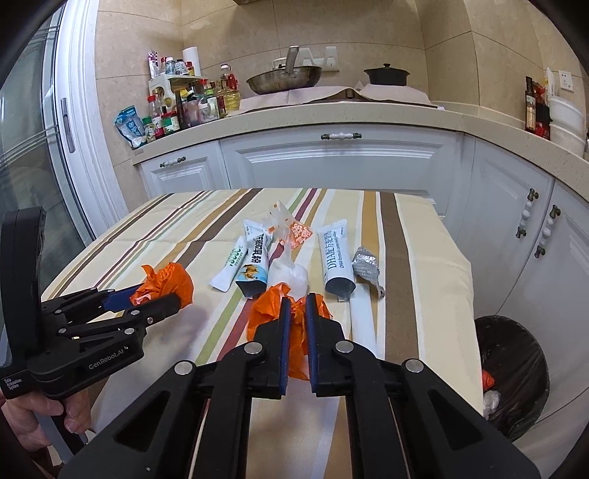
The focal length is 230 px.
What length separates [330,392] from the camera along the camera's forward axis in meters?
0.065

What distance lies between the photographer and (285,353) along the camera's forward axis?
0.263ft

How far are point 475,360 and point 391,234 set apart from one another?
203 mm

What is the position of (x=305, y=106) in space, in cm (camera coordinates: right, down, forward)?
(2.2, -40.1, 55.1)

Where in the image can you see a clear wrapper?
(291, 228)

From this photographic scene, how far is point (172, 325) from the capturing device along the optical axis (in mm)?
208

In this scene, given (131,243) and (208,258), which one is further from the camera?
(131,243)

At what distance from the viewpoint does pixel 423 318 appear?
18.1 cm

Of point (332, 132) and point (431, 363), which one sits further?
point (332, 132)

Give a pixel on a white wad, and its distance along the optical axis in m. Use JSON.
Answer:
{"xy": [291, 275], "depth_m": 0.202}

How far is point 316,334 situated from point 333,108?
0.631m

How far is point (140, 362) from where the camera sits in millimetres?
168

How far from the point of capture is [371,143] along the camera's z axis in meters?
0.604

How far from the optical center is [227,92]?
800mm

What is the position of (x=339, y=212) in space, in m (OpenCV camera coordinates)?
(0.070, -0.059, 0.367)

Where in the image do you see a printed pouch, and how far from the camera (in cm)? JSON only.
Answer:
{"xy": [254, 262], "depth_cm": 23.6}

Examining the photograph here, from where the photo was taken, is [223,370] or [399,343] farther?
[399,343]

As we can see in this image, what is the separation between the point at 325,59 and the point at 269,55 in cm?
31.1

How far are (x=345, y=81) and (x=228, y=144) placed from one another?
740mm

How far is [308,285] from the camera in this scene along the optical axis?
0.783 feet

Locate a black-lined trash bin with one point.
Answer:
(515,372)
